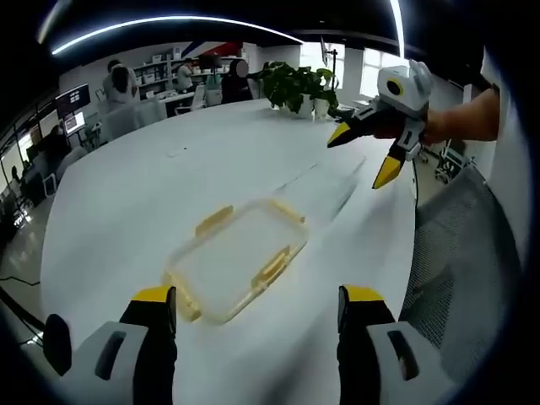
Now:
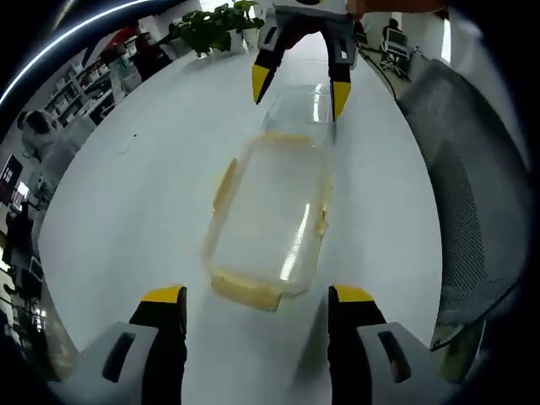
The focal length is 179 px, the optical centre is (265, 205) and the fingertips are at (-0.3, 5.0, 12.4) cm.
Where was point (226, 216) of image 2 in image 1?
[201, 244]
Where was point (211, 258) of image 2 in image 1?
[173, 265]
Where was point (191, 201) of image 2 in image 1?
[187, 220]
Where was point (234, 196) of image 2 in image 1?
[218, 232]
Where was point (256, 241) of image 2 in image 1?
[209, 270]
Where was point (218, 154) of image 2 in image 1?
[230, 194]
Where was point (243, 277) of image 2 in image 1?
[186, 289]
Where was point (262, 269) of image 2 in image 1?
[199, 289]
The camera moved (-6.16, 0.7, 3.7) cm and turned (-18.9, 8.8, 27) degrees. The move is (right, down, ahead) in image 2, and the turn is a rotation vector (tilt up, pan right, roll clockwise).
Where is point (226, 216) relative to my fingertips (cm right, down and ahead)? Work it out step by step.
Same point in image 1: (201, 244)
Lens distortion: small
With the camera's turn undone = (201, 244) rotated by (18.9, -8.8, -27) degrees = (184, 219)
Parallax in x = 184 - 226 = -42 px
Pixels from centre = 184 - 265 = -81 px
Depth = (focal length · move right - pixels from centre · move ahead) / parallax = (179 · (-6.16) - (-81) · 3.7) / (-42) = (-1102.64 - (-299.7)) / (-42) = -802.94 / (-42) = 19.1 cm
Right of the camera = (x - centre x) · depth / focal length = (226 - 265) · 19.1 / 179 = -4.2 cm
Down from the camera = (y - centre y) · depth / focal length = (216 - 205) · 19.1 / 179 = 1.2 cm
From the fingertips = (right, down, depth) - fingertips = (-4.2, 1.2, 19.1) - (-0.3, 5.0, 12.4) = (-3.9, -3.8, 6.7) cm
Between the fingers? no
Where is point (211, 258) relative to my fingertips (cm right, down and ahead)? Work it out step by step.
Same point in image 1: (173, 265)
Lens distortion: too large to triangulate
Depth by eye ≈ 17.0 cm
Right of the camera ≈ -5.5 cm
Down from the camera ≈ 5.4 cm
From the fingertips = (right, down, depth) - fingertips = (-5.5, 5.4, 17.0) - (-0.3, 5.0, 12.4) = (-5.2, 0.4, 4.6) cm
Between the fingers? no
